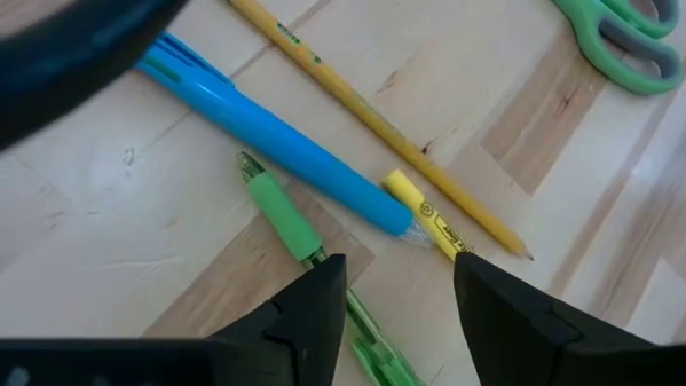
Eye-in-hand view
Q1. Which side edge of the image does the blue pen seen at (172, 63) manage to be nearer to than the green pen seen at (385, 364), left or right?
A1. left

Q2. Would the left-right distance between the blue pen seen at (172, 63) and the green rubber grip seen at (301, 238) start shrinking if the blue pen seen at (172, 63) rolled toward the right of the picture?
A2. yes

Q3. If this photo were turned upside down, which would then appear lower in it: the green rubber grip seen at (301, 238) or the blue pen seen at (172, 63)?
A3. the blue pen

